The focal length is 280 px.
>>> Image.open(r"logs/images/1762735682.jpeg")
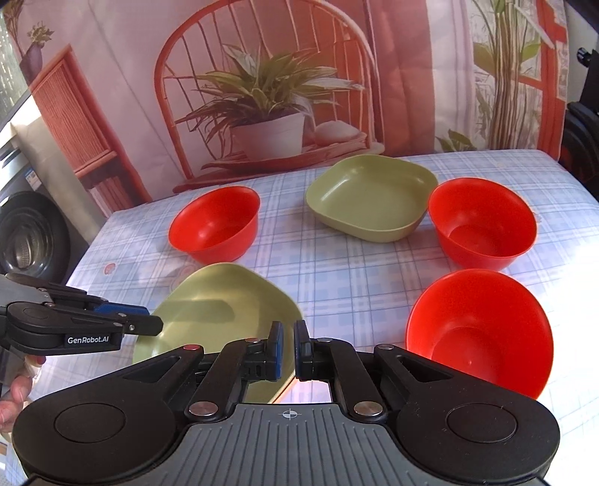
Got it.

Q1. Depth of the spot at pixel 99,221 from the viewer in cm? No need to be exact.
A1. 118 centimetres.

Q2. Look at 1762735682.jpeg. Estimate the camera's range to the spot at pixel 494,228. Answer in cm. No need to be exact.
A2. 24 centimetres.

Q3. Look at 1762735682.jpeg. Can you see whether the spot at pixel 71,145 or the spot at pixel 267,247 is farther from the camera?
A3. The spot at pixel 71,145.

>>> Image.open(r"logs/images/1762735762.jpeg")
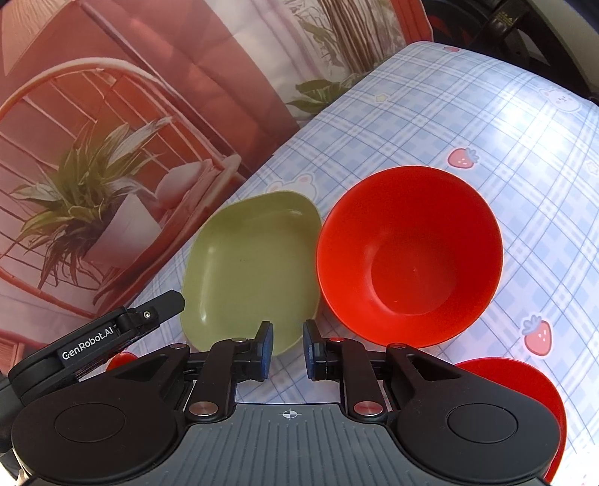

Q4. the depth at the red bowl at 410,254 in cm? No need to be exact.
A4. 20 centimetres.

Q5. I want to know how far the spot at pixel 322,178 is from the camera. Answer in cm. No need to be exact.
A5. 27 centimetres.

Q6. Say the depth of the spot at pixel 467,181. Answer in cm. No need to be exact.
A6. 19 centimetres.

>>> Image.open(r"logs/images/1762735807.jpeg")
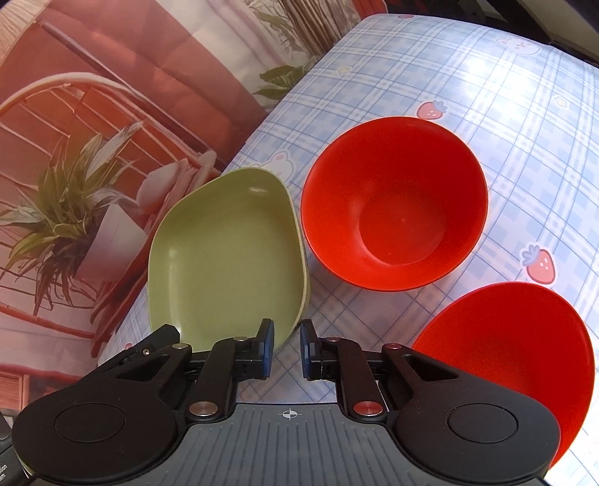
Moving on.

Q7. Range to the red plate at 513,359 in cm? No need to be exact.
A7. 13 centimetres.

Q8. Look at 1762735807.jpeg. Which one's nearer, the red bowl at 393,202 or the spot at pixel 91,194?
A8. The red bowl at 393,202.

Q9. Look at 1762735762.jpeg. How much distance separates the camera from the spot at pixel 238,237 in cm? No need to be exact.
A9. 28 centimetres.

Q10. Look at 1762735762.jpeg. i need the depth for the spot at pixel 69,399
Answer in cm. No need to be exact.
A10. 5 centimetres.

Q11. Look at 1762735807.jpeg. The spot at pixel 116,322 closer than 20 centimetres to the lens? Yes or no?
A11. No.

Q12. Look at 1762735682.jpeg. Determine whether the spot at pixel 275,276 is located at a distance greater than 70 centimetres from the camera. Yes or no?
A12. No.

